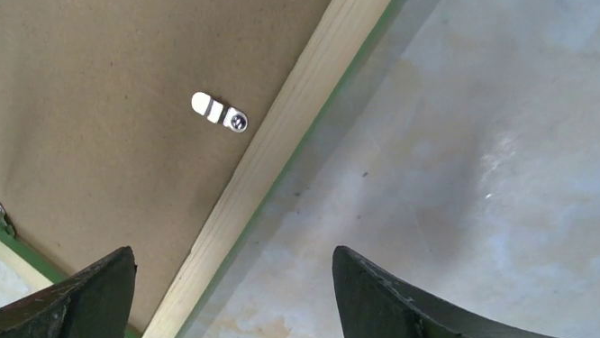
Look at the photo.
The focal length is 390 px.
How far is the small metal clip at (205, 105) beyond where the jaws currently end, along the gripper axis?
[a] 2 inches
[b] 1 inch
[c] 4 inches
Answer: [a]
Left or right: where is the small metal clip at (205, 105) relative to the jaws?
[a] right
[b] left
Answer: [b]
